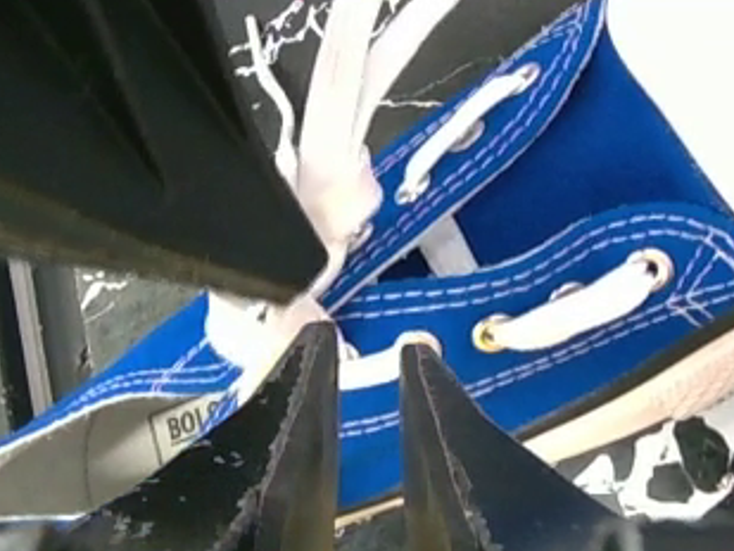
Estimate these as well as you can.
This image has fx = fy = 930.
checking depth order, the spot at pixel [191, 24] or the spot at pixel [530, 174] nearer the camera?
Comparing how far the spot at pixel [191, 24] and the spot at pixel [530, 174] are from the camera, the nearer is the spot at pixel [191, 24].
Nearer to camera: the spot at pixel [421, 293], or the spot at pixel [79, 53]?
Between the spot at pixel [421, 293] and the spot at pixel [79, 53], the one more in the foreground is the spot at pixel [79, 53].
Which is the far one, the spot at pixel [419, 300] or the spot at pixel [5, 53]?
Out of the spot at pixel [419, 300] and the spot at pixel [5, 53], the one further from the camera is the spot at pixel [419, 300].
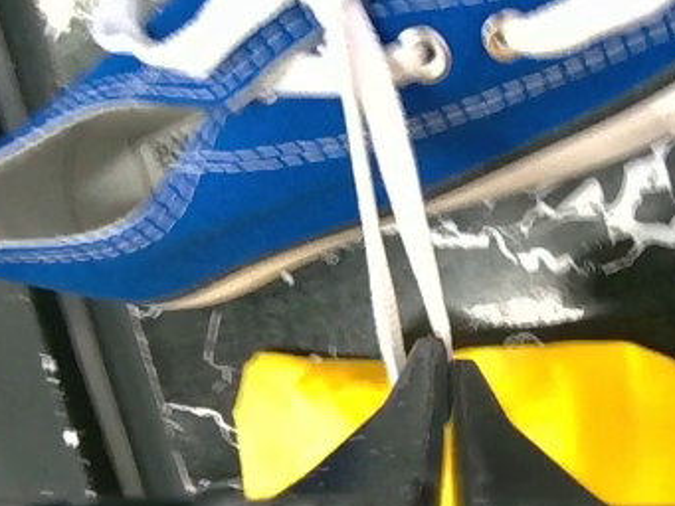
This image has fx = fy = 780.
checking depth order, the spot at pixel [501, 461] or the spot at pixel [616, 384] nearer the camera?
Comparing how far the spot at pixel [501, 461] and the spot at pixel [616, 384] are from the camera, the nearer is the spot at pixel [501, 461].
Nearer to camera: the spot at pixel [68, 368], or the spot at pixel [553, 491]?
Between the spot at pixel [68, 368] and the spot at pixel [553, 491], the one more in the foreground is the spot at pixel [553, 491].
Which is the far one, the spot at pixel [590, 4] or the spot at pixel [121, 449]?
Out of the spot at pixel [590, 4] and the spot at pixel [121, 449], the one further from the camera is the spot at pixel [121, 449].
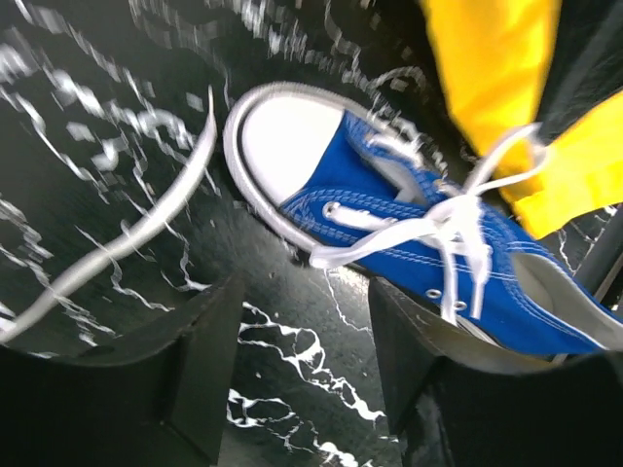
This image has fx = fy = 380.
checking depth order, the spot at pixel [567, 155] or the spot at pixel [494, 235] nearer the camera?
Comparing how far the spot at pixel [567, 155] and the spot at pixel [494, 235] are from the camera, the nearer is the spot at pixel [494, 235].
Nearer to camera: the spot at pixel [429, 364], or the spot at pixel [550, 83]?
Between the spot at pixel [429, 364] and the spot at pixel [550, 83], the one more in the foreground is the spot at pixel [429, 364].
